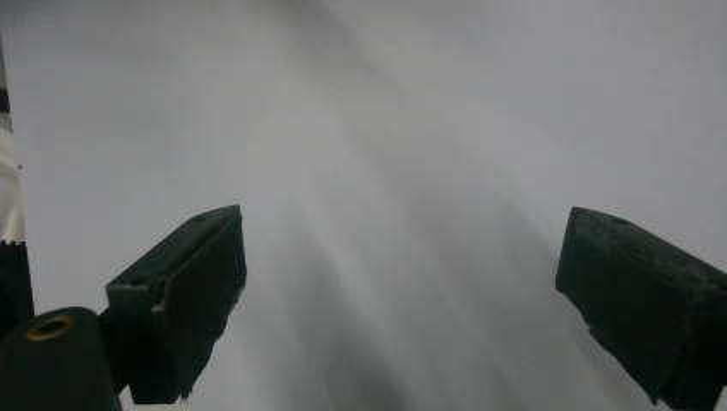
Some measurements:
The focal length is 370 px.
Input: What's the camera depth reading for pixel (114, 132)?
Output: 192 mm, roughly.
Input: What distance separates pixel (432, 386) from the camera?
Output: Looks like 124 mm.
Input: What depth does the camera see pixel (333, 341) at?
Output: I'd estimate 134 mm.
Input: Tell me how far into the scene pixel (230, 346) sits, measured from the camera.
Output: Pixel (230, 346) sits about 135 mm away.
